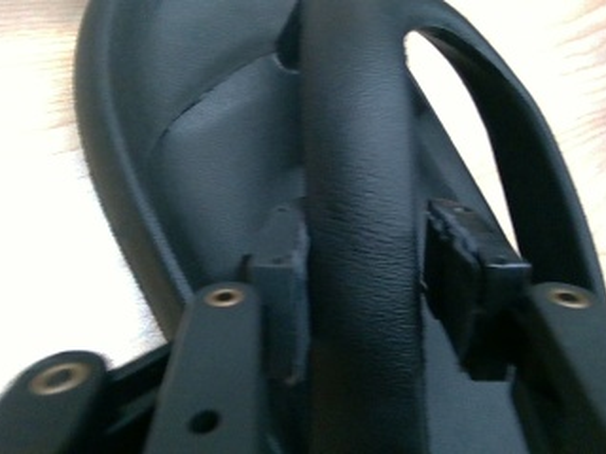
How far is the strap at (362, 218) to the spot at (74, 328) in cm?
8.6

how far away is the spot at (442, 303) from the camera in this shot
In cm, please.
9.0

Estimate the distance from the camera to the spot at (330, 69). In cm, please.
9.5

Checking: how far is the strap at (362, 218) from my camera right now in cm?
8.1

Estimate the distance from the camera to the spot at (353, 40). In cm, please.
9.6

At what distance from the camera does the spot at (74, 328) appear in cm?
11.4

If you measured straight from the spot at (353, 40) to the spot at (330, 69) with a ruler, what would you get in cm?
0.9

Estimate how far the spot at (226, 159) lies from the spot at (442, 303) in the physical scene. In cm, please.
7.5

